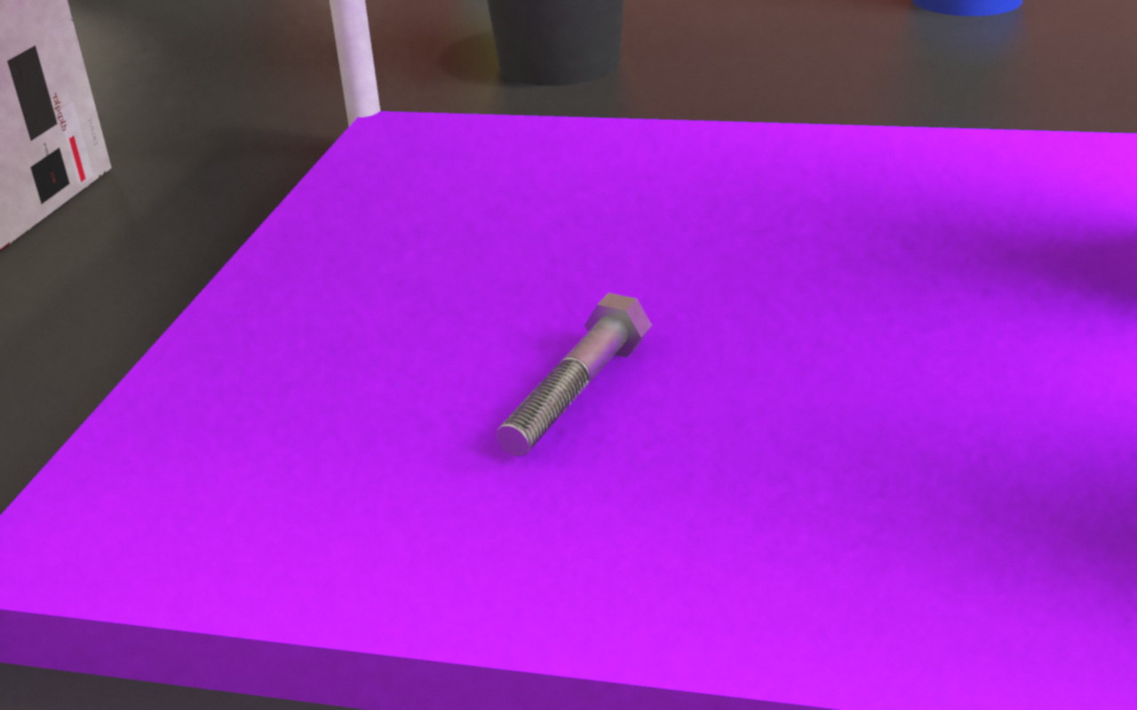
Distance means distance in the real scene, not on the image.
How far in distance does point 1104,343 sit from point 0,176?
0.310m

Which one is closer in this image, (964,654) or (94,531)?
(964,654)

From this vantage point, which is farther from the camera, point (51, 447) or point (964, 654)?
point (51, 447)

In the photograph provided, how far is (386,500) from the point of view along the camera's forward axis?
25.6cm

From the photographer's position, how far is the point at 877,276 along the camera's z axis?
1.053 feet

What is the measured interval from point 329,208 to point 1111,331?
0.691 feet

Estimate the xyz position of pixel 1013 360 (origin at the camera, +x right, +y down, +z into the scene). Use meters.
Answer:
(0.099, 0.001, 0.286)

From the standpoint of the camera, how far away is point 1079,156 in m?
0.374

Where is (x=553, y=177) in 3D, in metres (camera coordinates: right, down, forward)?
(-0.004, -0.053, 0.382)

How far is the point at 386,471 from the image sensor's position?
0.264 metres

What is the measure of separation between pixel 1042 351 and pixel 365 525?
154 mm

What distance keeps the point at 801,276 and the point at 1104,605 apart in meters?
0.124

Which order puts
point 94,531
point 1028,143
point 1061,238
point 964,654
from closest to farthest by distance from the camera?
1. point 964,654
2. point 94,531
3. point 1061,238
4. point 1028,143

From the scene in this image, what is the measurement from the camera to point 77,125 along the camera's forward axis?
1.377 feet

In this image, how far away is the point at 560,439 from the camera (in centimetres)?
27.0

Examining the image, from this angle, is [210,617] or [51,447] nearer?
[210,617]

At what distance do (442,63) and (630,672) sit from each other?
1.144ft

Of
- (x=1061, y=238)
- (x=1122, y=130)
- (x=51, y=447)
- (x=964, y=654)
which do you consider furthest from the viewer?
(x=1122, y=130)

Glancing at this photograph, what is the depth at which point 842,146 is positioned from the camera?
38.9cm

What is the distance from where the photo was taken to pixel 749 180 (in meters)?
0.372

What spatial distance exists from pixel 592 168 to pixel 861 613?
196 millimetres

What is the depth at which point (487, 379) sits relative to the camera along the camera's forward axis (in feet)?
0.955

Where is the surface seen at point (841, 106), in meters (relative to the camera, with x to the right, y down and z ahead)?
(0.096, -0.087, 0.453)
